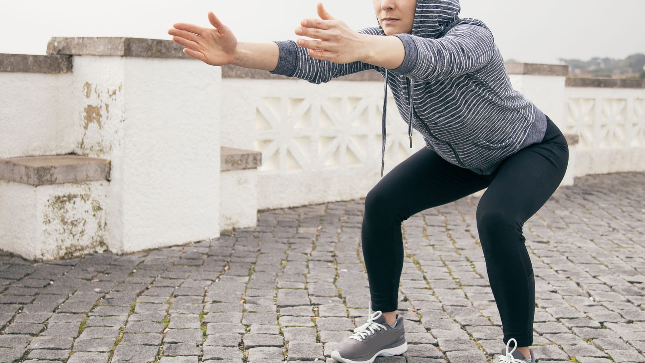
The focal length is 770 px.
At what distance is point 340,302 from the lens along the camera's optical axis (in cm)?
430

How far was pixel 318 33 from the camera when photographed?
218 centimetres

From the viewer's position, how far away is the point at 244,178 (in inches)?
245

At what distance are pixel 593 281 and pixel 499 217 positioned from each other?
2.30m

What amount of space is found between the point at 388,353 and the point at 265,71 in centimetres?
389

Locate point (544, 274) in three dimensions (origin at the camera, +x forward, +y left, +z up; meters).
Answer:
(5.05, -1.46, -0.61)

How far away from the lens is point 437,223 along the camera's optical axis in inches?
266

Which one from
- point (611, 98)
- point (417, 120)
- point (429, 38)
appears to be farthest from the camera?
point (611, 98)

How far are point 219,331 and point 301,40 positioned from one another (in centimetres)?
196

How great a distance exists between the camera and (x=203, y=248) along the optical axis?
553 centimetres

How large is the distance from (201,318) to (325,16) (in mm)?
2092

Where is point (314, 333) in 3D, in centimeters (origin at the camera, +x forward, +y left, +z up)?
(376, 4, -74)

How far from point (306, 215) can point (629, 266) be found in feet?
9.10

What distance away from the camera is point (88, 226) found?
206 inches

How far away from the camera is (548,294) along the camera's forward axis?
4567 millimetres

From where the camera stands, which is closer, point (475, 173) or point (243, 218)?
point (475, 173)

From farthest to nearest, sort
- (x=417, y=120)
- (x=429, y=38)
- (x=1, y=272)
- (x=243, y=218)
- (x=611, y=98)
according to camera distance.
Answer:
(x=611, y=98) > (x=243, y=218) > (x=1, y=272) > (x=417, y=120) > (x=429, y=38)

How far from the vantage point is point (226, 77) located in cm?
658

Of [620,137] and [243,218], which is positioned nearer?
[243,218]

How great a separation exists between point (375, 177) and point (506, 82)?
4.99 meters

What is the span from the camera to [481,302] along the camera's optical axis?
4.35m

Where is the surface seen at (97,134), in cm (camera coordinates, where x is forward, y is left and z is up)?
(539, 156, 33)

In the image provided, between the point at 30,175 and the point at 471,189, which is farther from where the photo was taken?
the point at 30,175
